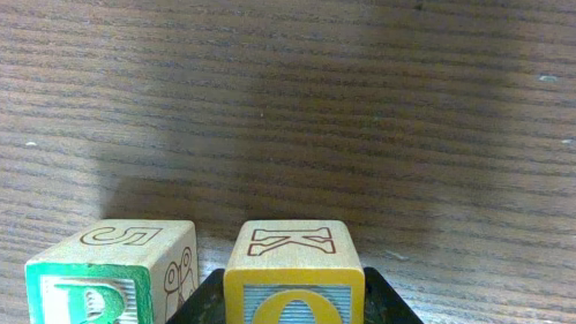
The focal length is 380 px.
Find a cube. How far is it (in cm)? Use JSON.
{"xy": [293, 278], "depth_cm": 7.7}
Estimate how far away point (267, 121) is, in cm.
10.4
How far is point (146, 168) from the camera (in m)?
0.109
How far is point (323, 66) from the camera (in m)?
0.100
